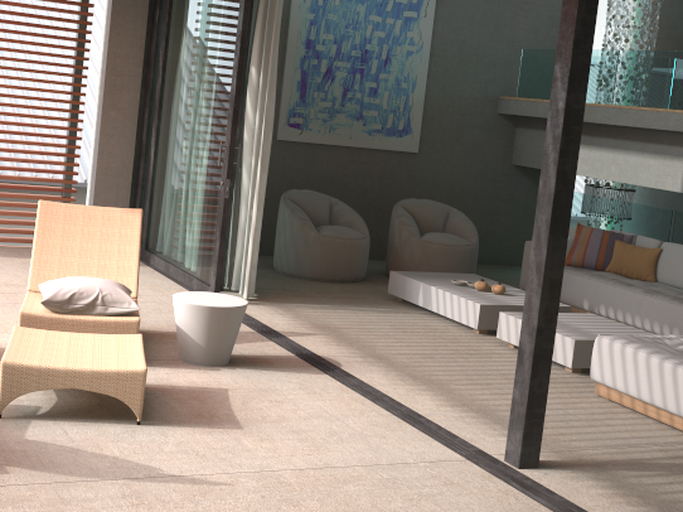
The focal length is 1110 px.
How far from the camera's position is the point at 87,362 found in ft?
18.4

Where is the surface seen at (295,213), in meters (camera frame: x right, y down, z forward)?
(-0.44, -0.40, 10.55)

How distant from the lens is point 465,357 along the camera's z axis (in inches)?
312

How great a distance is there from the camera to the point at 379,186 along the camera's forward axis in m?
12.3

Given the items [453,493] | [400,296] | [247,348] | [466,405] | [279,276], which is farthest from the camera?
[279,276]

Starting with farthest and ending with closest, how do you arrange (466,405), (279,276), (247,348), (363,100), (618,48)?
1. (618,48)
2. (363,100)
3. (279,276)
4. (247,348)
5. (466,405)

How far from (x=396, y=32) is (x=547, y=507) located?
25.5 feet

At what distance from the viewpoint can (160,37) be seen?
35.0 ft

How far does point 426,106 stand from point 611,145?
2.11 meters

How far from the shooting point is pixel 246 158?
364 inches

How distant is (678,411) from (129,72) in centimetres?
644

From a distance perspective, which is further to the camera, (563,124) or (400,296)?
(400,296)

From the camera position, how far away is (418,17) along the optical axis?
12082mm

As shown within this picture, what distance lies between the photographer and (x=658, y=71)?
35.4ft

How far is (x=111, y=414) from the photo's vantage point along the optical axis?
572 cm

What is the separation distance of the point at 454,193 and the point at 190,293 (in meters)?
6.10

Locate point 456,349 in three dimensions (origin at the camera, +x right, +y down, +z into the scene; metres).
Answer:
(0.84, 0.68, 8.15)

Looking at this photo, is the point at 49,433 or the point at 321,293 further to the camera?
the point at 321,293

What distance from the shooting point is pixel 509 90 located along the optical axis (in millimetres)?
12820

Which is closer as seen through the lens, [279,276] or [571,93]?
[571,93]

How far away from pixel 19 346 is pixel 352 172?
22.0 feet

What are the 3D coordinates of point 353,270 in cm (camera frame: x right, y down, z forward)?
(11, 13, 1060)

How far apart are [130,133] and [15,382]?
19.0ft
